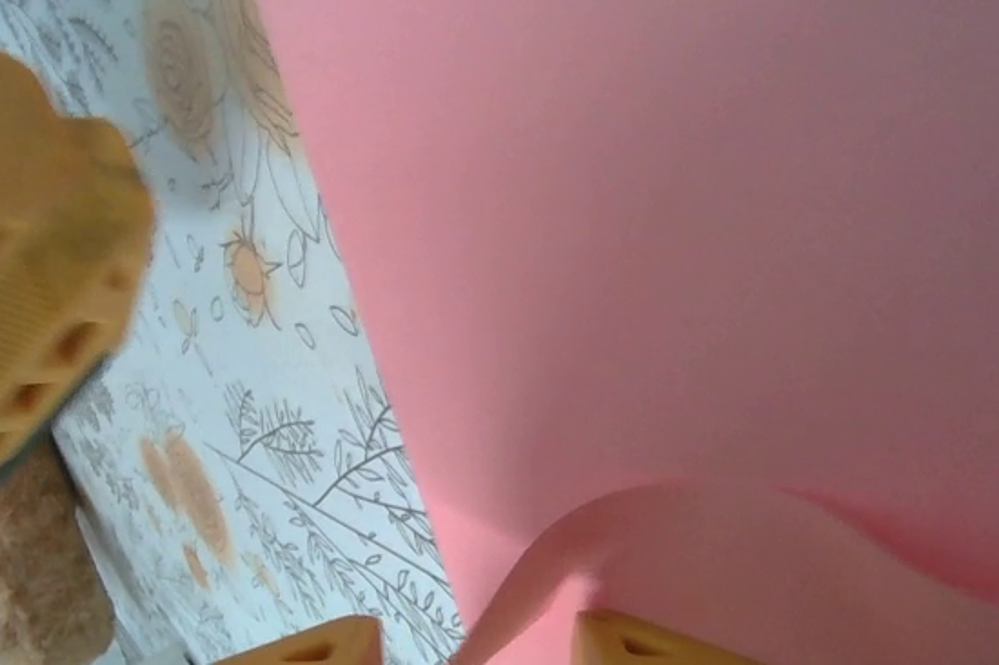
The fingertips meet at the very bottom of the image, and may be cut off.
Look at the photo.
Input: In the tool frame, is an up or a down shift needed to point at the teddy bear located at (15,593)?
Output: down
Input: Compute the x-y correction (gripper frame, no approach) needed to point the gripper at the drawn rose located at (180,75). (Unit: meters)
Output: left: 0.054 m, up: 0.066 m
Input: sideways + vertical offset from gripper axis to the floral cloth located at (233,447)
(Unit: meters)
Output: left: 0.063 m, down: 0.023 m
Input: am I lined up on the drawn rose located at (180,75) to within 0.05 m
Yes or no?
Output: no
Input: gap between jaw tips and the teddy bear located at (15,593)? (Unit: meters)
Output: 0.430 m
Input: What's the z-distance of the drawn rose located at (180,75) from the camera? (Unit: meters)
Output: 0.129 m
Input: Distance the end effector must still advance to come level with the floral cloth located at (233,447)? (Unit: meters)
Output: 0.089 m
